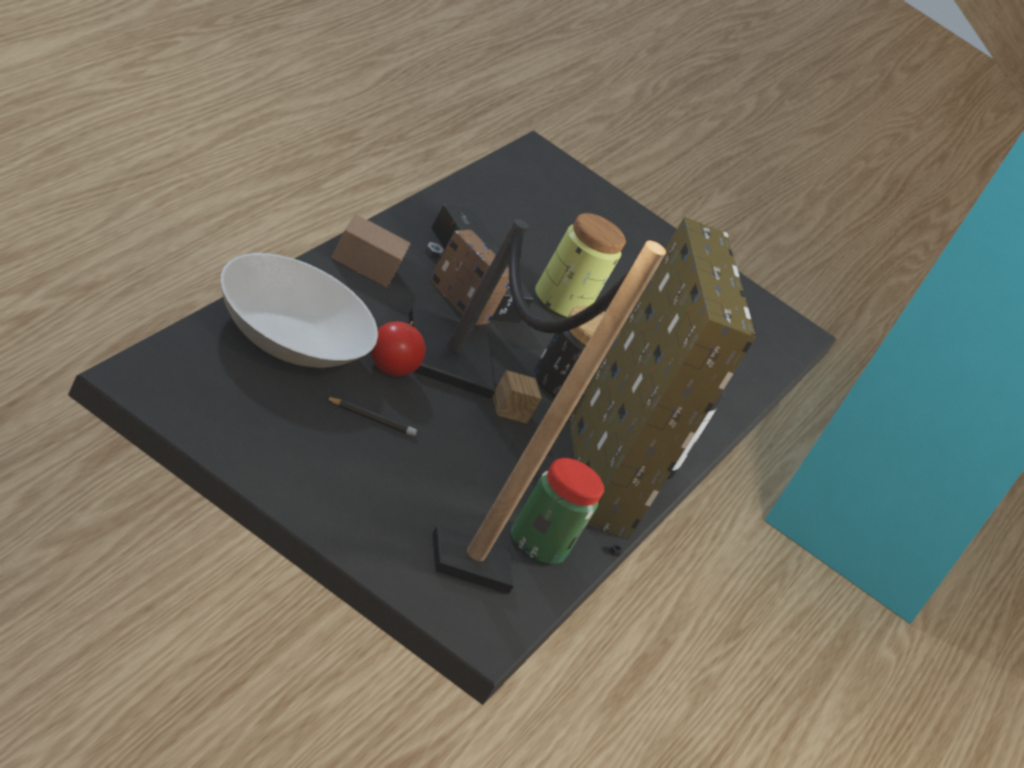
* **estimated depth of the block seen at 516,397 (cm):** 256
* **estimated depth of the jar seen at 557,511 (cm):** 233
* **estimated depth of the surface at 548,354 (cm):** 265
* **estimated depth of the box seen at 467,273 (cm):** 270
* **estimated depth of the surface at 664,306 (cm):** 247
* **estimated depth of the surface at 444,351 (cm):** 260
* **camera-to-surface at 464,283 distance (cm):** 271
* **est. distance the jar seen at 557,511 to the surface at 444,351 (cm):** 34
